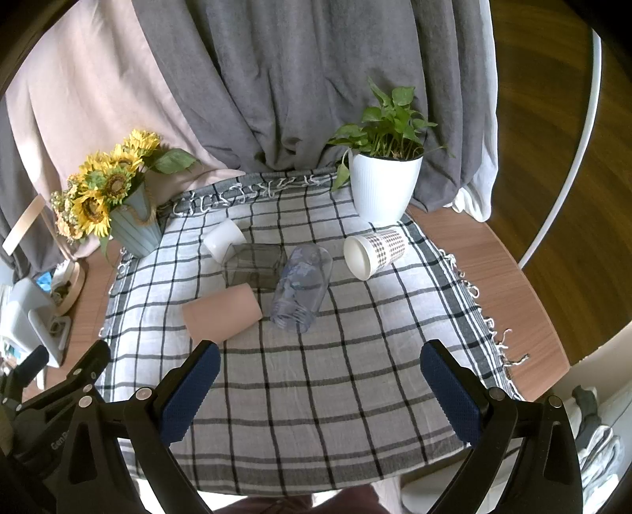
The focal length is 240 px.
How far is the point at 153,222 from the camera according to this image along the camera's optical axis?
0.452 m

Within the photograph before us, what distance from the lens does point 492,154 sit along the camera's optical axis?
38.5cm

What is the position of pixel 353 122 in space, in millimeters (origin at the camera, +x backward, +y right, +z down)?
(-498, 81, -356)

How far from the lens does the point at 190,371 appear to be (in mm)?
78

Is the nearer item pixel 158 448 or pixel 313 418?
pixel 158 448

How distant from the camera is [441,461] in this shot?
21.1 cm

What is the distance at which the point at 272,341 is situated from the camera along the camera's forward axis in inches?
13.45

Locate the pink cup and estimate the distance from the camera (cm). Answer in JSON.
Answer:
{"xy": [221, 314], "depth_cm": 31.0}

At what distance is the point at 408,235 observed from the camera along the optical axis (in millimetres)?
461

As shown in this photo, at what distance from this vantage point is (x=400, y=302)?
0.370 meters

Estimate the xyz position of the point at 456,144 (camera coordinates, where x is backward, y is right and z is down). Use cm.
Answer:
(-36.8, 26.5, -24.6)

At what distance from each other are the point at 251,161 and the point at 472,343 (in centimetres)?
58.2

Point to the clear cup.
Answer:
[301, 290]

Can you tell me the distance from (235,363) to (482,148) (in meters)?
0.636

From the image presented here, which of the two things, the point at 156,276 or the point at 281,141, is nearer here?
the point at 156,276

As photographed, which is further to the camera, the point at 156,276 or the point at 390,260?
the point at 156,276

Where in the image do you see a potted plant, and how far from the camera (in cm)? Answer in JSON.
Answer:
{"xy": [385, 185], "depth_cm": 39.9}

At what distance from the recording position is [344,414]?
27.0 centimetres

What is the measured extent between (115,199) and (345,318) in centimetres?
43.9

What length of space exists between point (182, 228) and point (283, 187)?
0.271m
